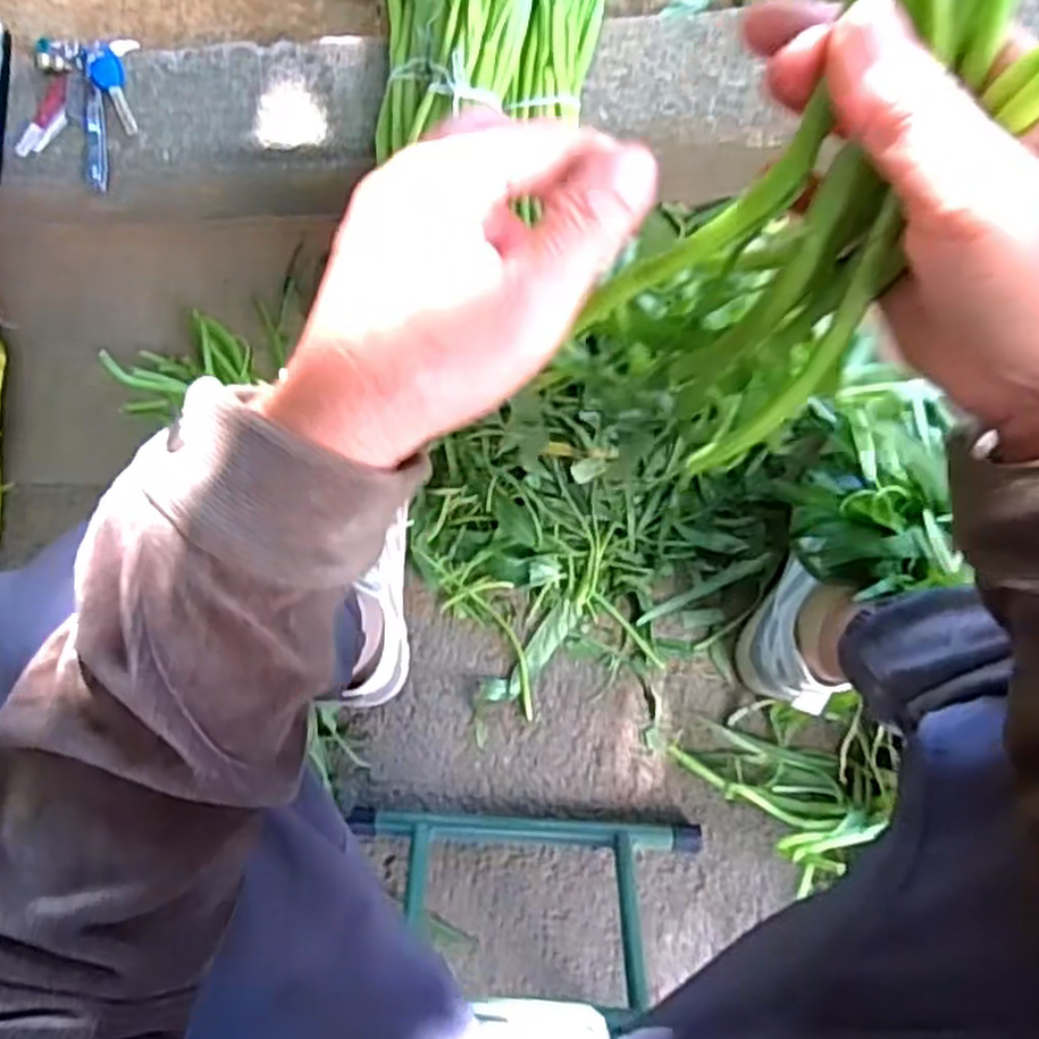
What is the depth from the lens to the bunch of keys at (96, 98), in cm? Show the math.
Edge pixels: (101, 41), (101, 194)
True span across the view ≈ 11.8 cm
Span in pixels = 194 - 41 = 153 px
Focal length ≈ 850 px
Depth = focal length × true span / span in pixels = 850 × 11.8 / 153 = 65.6 cm
